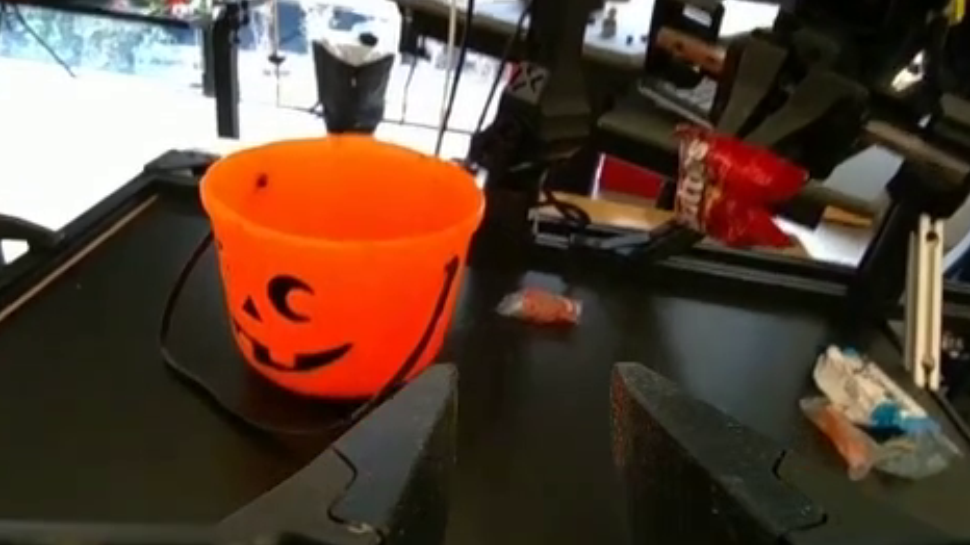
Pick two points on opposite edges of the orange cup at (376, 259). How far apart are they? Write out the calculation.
True span ~ 15.6 cm
Edge pixels: (223, 290), (472, 240)
Span in the image = sqrt((472 - 223)**2 + (290 - 240)**2) = 254 px
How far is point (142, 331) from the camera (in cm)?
49.5
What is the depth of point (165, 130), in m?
3.07
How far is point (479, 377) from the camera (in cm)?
49.6
